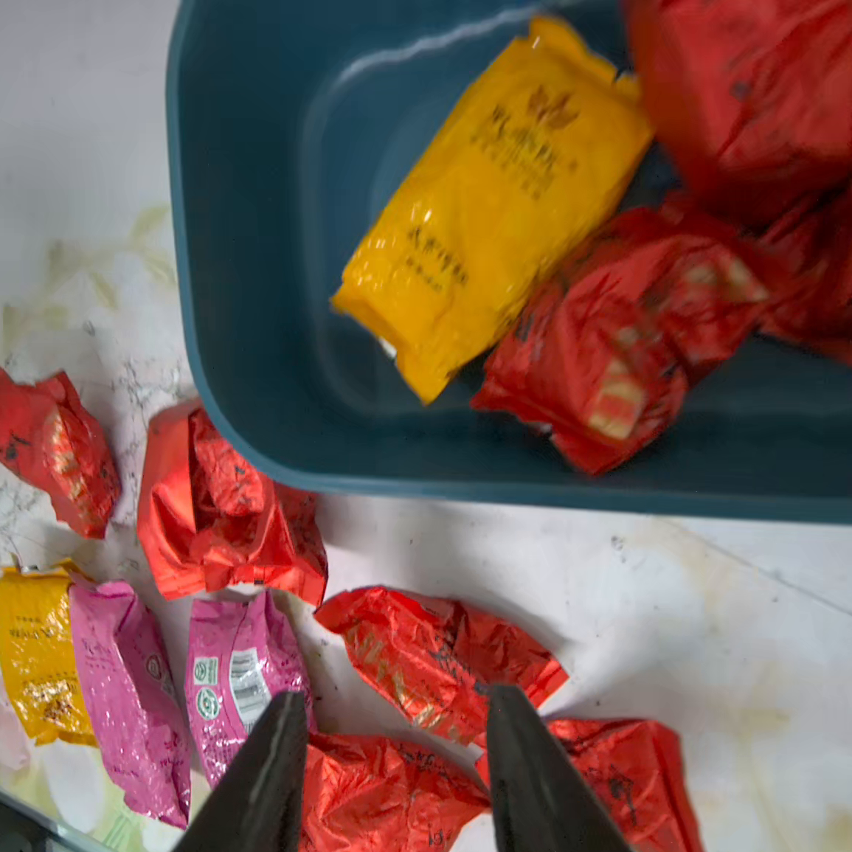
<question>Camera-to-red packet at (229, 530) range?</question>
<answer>20.9 centimeters.</answer>
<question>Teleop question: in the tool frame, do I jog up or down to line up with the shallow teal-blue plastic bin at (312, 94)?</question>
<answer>Up.</answer>
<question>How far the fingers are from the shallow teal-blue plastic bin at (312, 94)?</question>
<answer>21.2 centimeters.</answer>
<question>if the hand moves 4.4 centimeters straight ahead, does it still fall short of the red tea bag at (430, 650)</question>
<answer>Yes.</answer>
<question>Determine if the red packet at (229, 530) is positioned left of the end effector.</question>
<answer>Yes.</answer>
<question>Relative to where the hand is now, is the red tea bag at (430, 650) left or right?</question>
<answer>Right.</answer>
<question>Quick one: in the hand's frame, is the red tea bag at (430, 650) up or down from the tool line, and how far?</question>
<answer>6.5 centimeters down.</answer>
